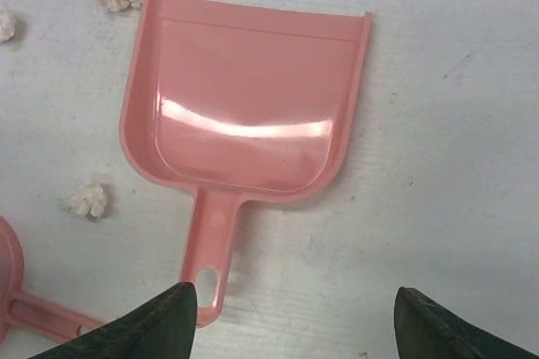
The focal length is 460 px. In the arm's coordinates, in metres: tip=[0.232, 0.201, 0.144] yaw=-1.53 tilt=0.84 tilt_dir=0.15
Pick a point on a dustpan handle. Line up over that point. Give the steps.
Dustpan handle: pixel (209, 258)
Where the gripper would land: (324, 259)
Gap right in the image ~ -0.066 m
Gap up in the image ~ 0.002 m
Image right, in the arm's axes = (cos(yaw), sin(yaw)) = (cos(-1.53), sin(-1.53)) = (0.041, -0.999)
Image up, in the arm's axes = (-sin(yaw), cos(yaw)) = (0.999, 0.041)
Move = gap right * image right + gap up * image up = -0.066 * (0.041, -0.999) + 0.002 * (0.999, 0.041) = (-0.001, 0.066) m
Goal = tip + move = (0.232, 0.201) + (-0.001, 0.066) = (0.231, 0.267) m
Distance to move = sqrt((-0.001)**2 + 0.066**2) = 0.066 m
Lined up to begin with (within 0.02 m)? 0.066 >= 0.02, so no
